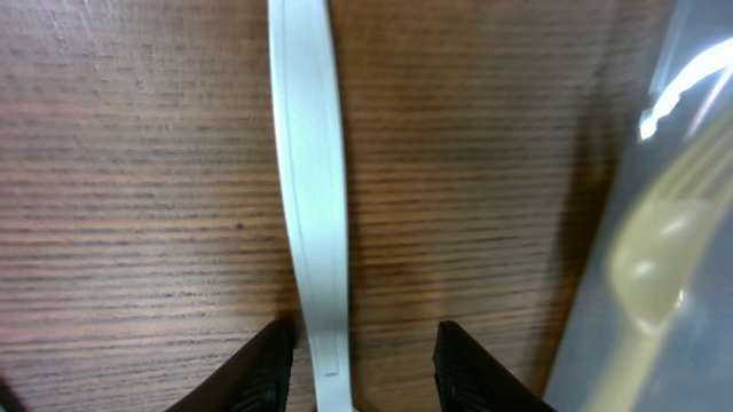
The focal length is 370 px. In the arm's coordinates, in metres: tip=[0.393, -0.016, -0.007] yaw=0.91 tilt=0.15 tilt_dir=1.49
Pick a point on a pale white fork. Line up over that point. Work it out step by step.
Pale white fork: at (678, 212)
Going straight down, the gripper lands at: (360, 324)
Gap right in the image ≈ 0.084 m
Gap up in the image ≈ 0.030 m
Image right, in the arm's axes = (cos(yaw), sin(yaw)) = (cos(0.91), sin(0.91)) = (0.614, 0.790)
Image up, in the arm's axes = (-sin(yaw), cos(yaw)) = (-0.790, 0.614)
Move = gap right × image right + gap up × image up = 0.084 × (0.614, 0.790) + 0.030 × (-0.790, 0.614) = (0.028, 0.085) m
New position = tip + move = (0.393, -0.016) + (0.028, 0.085) = (0.421, 0.069) m
Distance to move = √(0.028² + 0.085²) = 0.089 m
Lined up before moving (within 0.02 m)? 0.089 ≥ 0.02, so no
